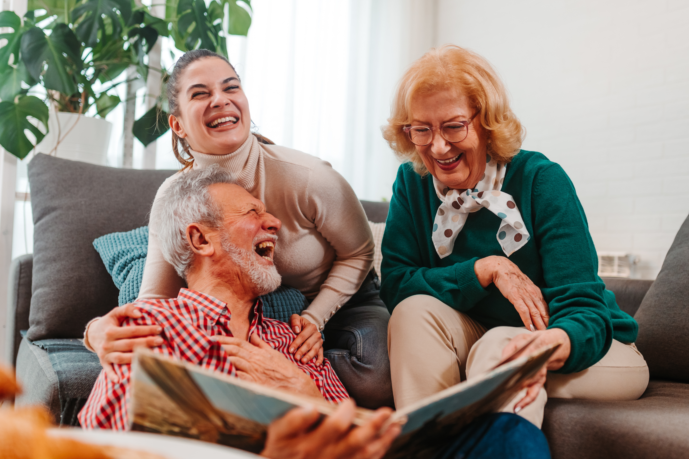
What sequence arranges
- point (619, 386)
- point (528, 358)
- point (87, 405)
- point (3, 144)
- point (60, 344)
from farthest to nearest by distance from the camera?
point (3, 144) → point (60, 344) → point (619, 386) → point (87, 405) → point (528, 358)

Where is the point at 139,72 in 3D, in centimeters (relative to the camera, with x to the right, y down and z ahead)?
(-88, -68, 249)

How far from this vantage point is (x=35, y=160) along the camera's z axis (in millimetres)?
1922

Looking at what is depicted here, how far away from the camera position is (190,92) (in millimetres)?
1487

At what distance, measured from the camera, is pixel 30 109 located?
2123 mm

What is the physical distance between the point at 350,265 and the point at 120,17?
1.58 m

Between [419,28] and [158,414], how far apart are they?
385 cm

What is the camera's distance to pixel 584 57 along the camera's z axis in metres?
3.14

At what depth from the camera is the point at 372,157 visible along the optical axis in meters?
3.83

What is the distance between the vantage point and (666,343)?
4.78 feet

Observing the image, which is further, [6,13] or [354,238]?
[6,13]

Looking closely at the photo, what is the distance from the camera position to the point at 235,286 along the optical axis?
4.00 ft

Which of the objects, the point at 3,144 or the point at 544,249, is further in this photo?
the point at 3,144

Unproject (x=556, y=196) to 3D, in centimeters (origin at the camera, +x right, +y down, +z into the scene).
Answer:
(47, -7, 125)

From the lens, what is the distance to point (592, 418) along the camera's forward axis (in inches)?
41.6

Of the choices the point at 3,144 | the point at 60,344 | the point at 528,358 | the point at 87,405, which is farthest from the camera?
the point at 3,144

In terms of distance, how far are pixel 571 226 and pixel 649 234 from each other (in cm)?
186

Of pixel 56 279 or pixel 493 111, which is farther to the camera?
pixel 56 279

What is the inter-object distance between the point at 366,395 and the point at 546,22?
2831mm

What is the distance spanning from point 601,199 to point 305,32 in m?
1.99

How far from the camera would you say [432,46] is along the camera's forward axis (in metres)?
3.91

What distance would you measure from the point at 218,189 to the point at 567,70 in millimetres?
2616

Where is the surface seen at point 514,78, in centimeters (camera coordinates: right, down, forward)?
(105, -93, 353)
